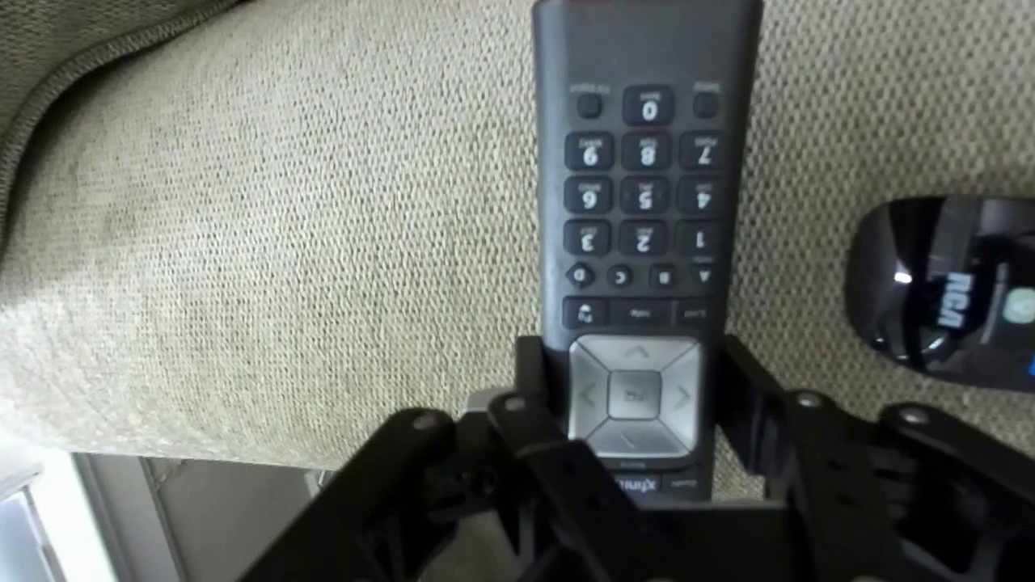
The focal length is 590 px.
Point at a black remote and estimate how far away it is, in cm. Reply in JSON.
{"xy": [644, 61], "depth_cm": 12.6}
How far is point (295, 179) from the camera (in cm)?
24.1
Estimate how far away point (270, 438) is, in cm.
29.9
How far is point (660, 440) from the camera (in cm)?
15.2
